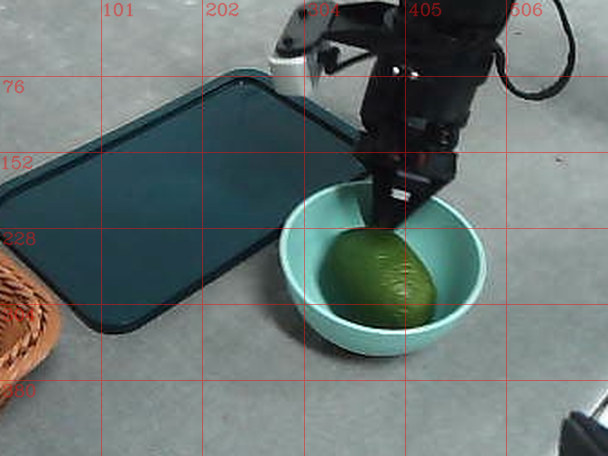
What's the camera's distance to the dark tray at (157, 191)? 59.5 centimetres.
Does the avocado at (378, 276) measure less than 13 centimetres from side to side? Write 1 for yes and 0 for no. 1
